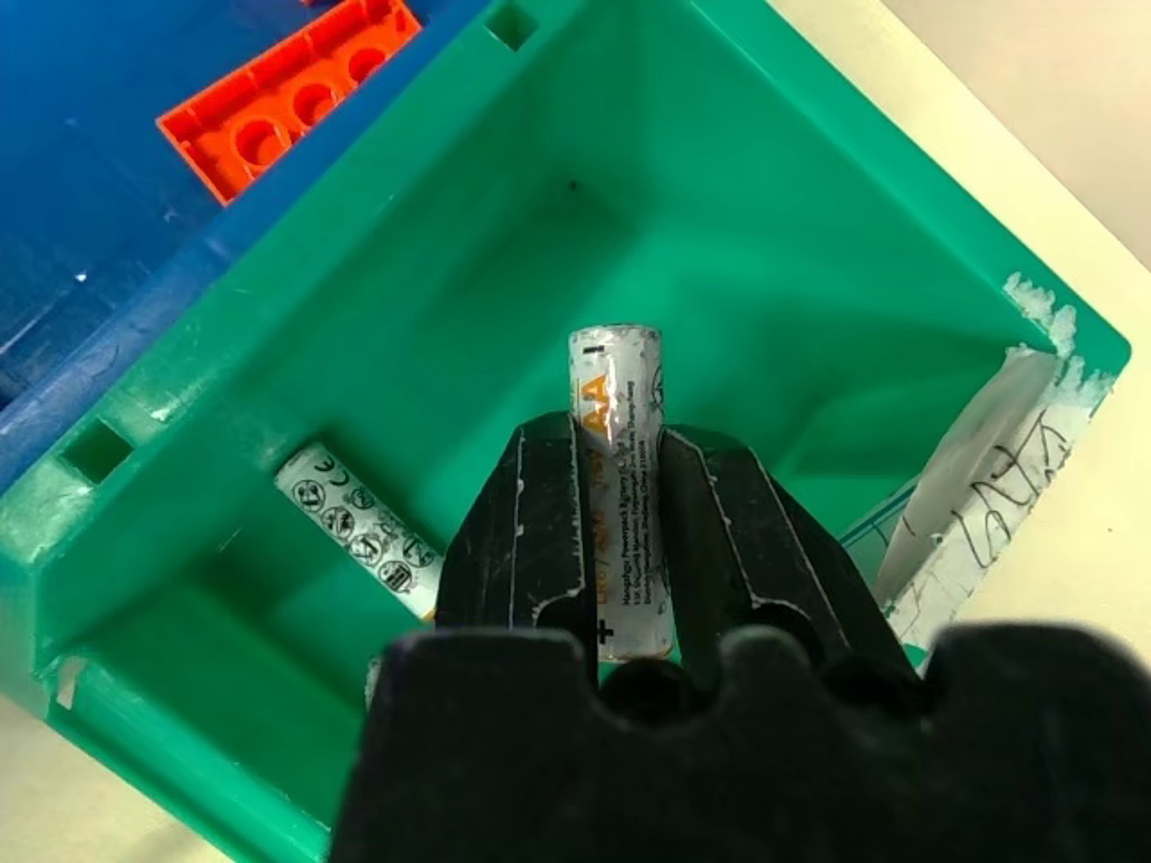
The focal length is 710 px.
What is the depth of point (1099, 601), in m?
0.211
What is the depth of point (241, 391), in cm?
10.5
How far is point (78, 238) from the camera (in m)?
0.161
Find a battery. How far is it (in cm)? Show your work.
Position in the image: (321, 486)
Opposite edges: (347, 552), (388, 509)
Span in the image = sqrt((388 - 347)^2 + (552 - 509)^2) = 59 px
Real span: about 1.3 cm
Depth = focal length * real span / span in the image = 710 * 1.3 / 59 = 15.6 cm
